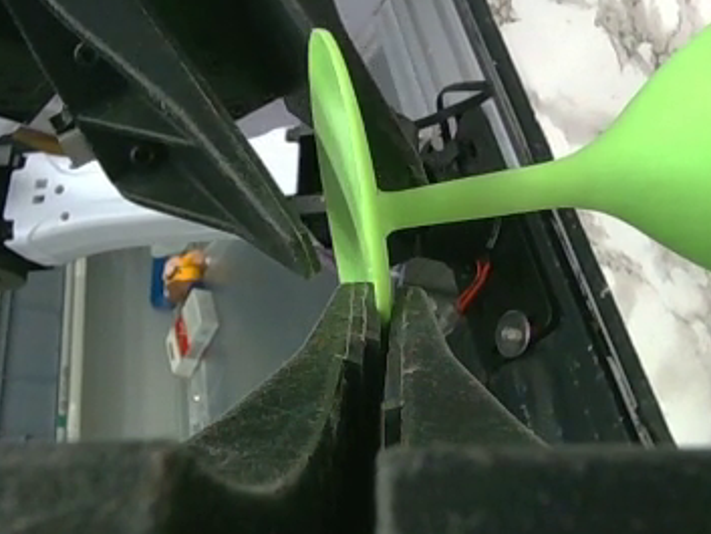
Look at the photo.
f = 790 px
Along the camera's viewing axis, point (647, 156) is 0.145 metres out.
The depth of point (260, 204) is 0.164 metres.
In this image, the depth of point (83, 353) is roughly 2.321 metres.
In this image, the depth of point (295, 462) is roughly 0.068 metres.
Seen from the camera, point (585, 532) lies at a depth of 0.031 metres.
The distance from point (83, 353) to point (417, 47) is 1.890 metres.
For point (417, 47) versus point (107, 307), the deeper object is point (107, 307).
